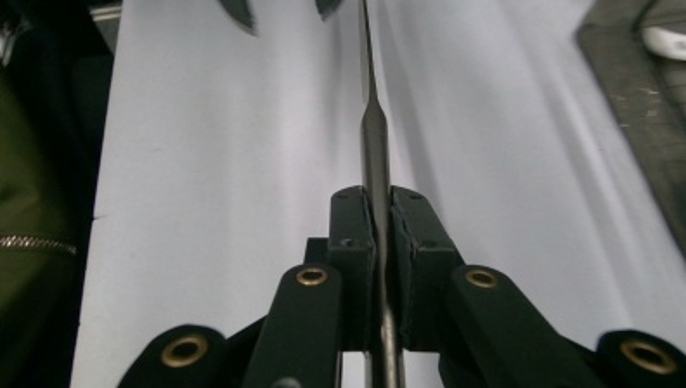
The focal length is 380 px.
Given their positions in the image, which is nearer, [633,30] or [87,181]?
[633,30]

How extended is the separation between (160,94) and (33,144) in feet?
0.302

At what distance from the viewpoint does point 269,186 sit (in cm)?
18.7

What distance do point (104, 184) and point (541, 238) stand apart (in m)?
0.214

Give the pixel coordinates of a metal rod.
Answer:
(373, 155)

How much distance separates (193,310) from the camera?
16.6 centimetres

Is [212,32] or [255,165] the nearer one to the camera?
[255,165]

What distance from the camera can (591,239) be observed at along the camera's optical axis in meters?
0.169

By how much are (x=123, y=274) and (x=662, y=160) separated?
0.247 m

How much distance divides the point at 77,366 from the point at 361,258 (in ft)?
0.515

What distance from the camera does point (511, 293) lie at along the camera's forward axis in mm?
66

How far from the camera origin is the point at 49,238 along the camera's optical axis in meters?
0.219

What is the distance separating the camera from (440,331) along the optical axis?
0.248 ft

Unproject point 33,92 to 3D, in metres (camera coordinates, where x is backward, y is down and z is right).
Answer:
(-0.257, -0.071, -0.216)

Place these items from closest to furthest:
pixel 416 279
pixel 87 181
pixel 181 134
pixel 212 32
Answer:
pixel 416 279, pixel 181 134, pixel 212 32, pixel 87 181

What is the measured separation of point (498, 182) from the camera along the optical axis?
7.13 inches

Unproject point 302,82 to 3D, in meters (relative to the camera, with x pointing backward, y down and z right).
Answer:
(-0.209, -0.062, -0.023)

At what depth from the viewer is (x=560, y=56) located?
0.679 feet
